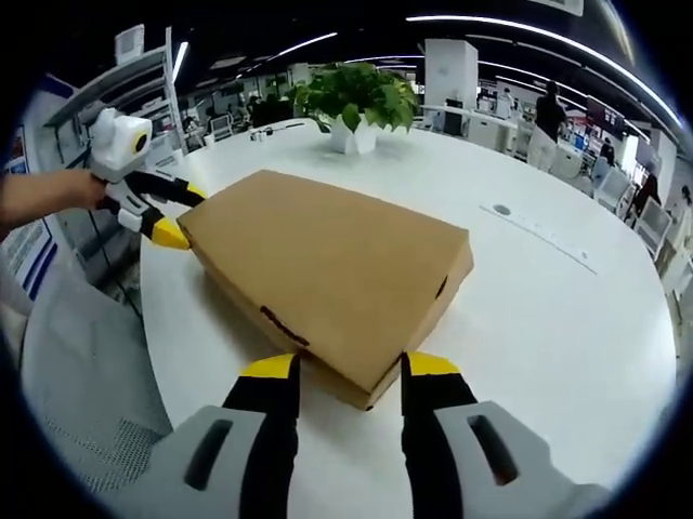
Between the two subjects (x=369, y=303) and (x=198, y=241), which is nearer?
(x=369, y=303)

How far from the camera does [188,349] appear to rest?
0.637ft

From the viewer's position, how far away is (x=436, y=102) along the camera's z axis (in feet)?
13.579

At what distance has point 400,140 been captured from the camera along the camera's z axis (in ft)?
2.547

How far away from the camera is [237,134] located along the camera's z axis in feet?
4.301

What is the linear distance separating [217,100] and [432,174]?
6711 millimetres

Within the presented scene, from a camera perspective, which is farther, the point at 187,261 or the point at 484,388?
the point at 187,261

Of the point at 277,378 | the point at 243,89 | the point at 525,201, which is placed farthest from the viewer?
the point at 243,89

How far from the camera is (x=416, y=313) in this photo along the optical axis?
0.120 m

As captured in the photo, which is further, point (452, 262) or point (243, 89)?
point (243, 89)

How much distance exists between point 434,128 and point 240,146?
4.164m

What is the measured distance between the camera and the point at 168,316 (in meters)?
0.226

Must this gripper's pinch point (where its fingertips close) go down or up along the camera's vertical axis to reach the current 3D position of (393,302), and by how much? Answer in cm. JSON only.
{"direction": "up", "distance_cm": 2.9}

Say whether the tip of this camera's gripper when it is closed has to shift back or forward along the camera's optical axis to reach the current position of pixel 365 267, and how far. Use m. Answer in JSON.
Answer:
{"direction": "forward", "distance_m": 0.019}

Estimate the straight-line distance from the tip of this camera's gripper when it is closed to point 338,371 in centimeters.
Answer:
3.2

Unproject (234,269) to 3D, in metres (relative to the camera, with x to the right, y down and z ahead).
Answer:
(-0.085, 0.010, 0.157)

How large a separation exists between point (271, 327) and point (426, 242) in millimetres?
121

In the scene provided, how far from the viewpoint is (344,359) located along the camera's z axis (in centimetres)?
10.3

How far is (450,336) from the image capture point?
201 mm

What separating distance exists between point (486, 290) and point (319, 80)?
1.987 feet

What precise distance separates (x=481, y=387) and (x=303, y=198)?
9.92 inches

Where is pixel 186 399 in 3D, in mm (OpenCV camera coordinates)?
(-160, 143, 150)

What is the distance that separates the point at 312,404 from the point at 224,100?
22.820 feet

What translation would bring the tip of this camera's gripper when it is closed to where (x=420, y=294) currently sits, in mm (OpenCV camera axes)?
(31, -33, 1)

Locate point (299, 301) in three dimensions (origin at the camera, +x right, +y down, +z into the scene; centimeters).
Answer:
(-2.9, 2.7, 13.1)

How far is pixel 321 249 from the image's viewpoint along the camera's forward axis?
16.3 cm

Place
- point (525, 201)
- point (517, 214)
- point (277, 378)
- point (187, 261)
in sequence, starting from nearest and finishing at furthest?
point (277, 378) < point (187, 261) < point (517, 214) < point (525, 201)
